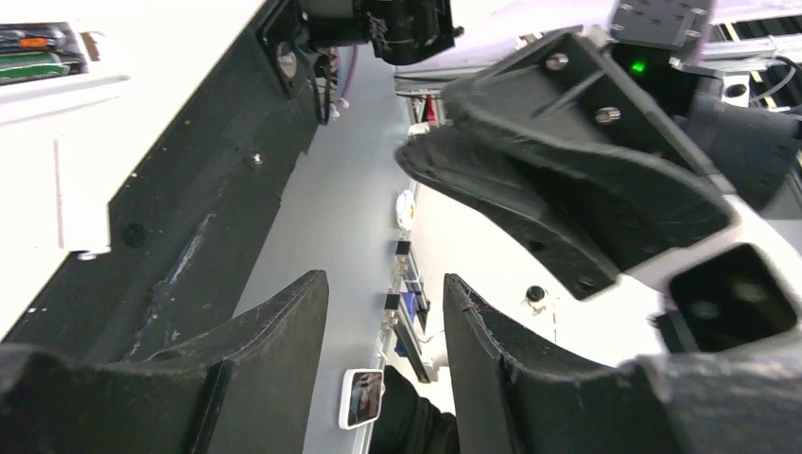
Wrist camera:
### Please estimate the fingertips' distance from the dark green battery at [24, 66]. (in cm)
17.2

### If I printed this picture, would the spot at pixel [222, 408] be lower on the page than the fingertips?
yes

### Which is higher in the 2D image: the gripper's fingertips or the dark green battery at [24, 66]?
the dark green battery at [24, 66]

